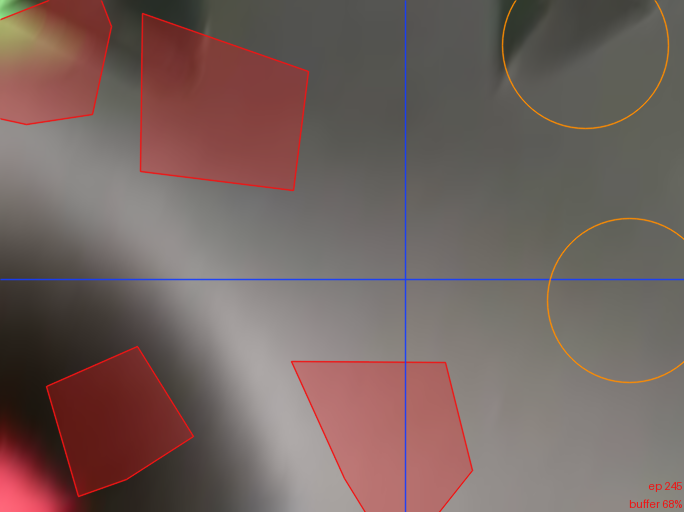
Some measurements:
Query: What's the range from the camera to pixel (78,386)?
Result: Maybe 26.0 centimeters.
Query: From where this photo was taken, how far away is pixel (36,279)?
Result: Close to 25.4 centimeters.
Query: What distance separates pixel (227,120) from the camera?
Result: Approximately 25.6 centimeters.
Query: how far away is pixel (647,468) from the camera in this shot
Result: That's 29.3 centimeters.
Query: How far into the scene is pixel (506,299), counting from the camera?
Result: It's about 27.7 centimeters away.
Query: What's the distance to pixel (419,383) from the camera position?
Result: I'd estimate 27.6 centimeters.
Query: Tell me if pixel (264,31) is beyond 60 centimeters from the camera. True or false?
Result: false
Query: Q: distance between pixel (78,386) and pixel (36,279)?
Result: Close to 3.5 centimeters.
